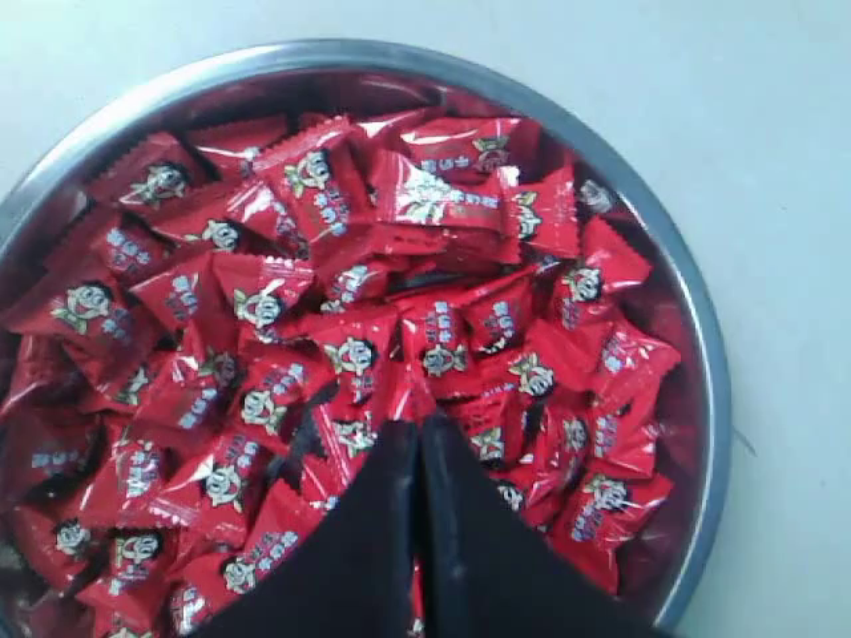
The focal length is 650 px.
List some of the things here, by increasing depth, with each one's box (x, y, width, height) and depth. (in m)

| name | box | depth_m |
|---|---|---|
| red wrapped candy | [254, 118, 117, 161] | 0.189 |
| red wrapped candy | [372, 150, 133, 84] | 0.193 |
| red wrapped candy | [88, 133, 121, 82] | 0.194 |
| red wrapped candy | [399, 117, 141, 66] | 0.194 |
| red wrapped candy | [497, 165, 83, 93] | 0.197 |
| red wrapped candy | [553, 218, 97, 112] | 0.198 |
| red wrapped candy | [185, 116, 104, 63] | 0.199 |
| red wrapped candy | [226, 177, 82, 82] | 0.201 |
| red wrapped candy | [44, 206, 126, 80] | 0.201 |
| red wrapped candy | [213, 254, 101, 89] | 0.204 |
| red wrapped candy | [11, 504, 91, 87] | 0.206 |
| red wrapped candy | [149, 433, 122, 113] | 0.206 |
| red wrapped candy | [74, 419, 99, 109] | 0.208 |
| red wrapped candy | [304, 307, 94, 96] | 0.208 |
| red wrapped candy | [592, 318, 87, 91] | 0.210 |
| red wrapped candy | [459, 268, 74, 88] | 0.211 |
| round metal bowl | [0, 40, 731, 587] | 0.211 |
| red wrapped candy | [185, 481, 135, 130] | 0.211 |
| red wrapped candy | [398, 291, 82, 108] | 0.213 |
| red wrapped candy | [549, 468, 122, 125] | 0.220 |

